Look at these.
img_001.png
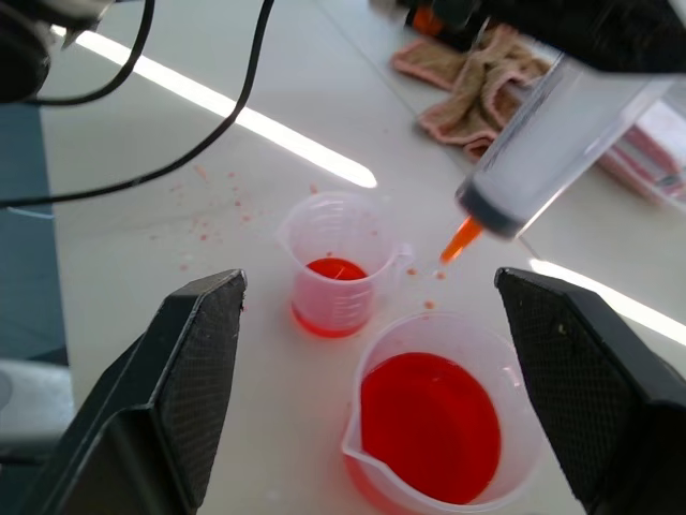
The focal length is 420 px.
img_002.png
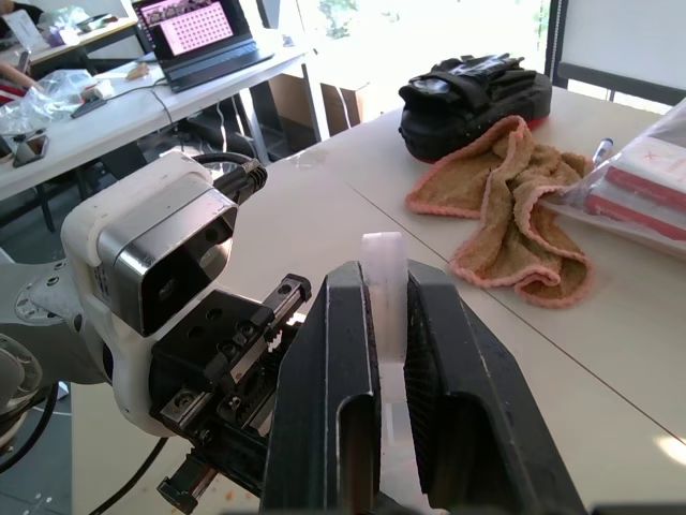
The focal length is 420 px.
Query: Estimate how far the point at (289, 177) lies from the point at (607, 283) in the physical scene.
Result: Straight line: 44.2 cm.
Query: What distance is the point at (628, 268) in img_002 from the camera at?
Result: 38.7 cm.
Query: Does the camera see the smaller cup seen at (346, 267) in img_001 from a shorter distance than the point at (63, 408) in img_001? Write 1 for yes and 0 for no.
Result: 1
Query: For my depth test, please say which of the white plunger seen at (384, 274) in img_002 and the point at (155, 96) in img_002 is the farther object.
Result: The point at (155, 96) in img_002 is deeper.
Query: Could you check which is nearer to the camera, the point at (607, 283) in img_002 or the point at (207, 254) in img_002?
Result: That would be the point at (207, 254) in img_002.
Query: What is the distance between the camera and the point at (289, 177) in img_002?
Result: 65.1 cm.
